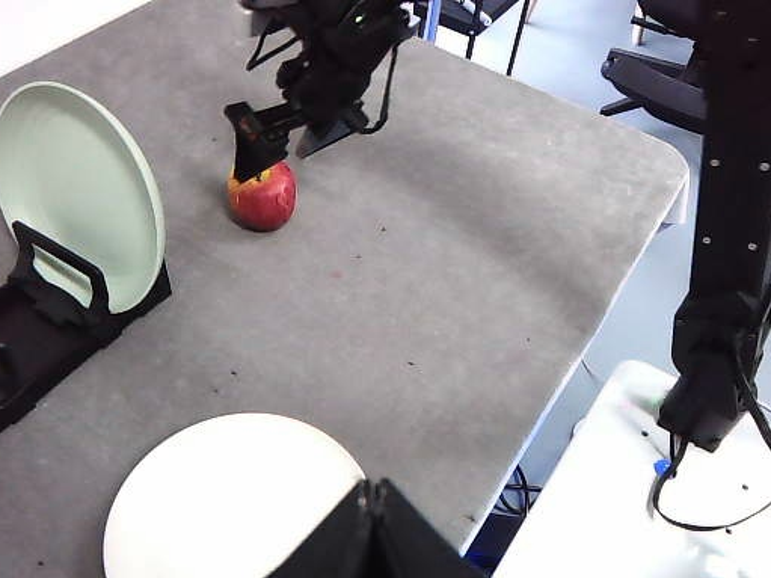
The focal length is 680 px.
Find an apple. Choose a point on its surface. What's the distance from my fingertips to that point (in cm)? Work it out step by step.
Where the fingertips would meet: at (378, 527), depth ≈ 12.3 cm
Apple: at (260, 202), depth ≈ 69.6 cm
Forward = object depth − fingertip depth = 69.6 − 12.3 = 57.3 cm
Right of the fingertips ≈ -11.6 cm
Down from the fingertips ≈ -19.2 cm
Total distance = √(forward² + right² + down²) = √(57.3² + (-11.6)² + (-19.2)²) = 61.5 cm
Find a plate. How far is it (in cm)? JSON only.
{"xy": [71, 174], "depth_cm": 60.3}
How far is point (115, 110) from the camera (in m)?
0.84
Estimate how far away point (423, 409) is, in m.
0.62
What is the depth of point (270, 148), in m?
0.65
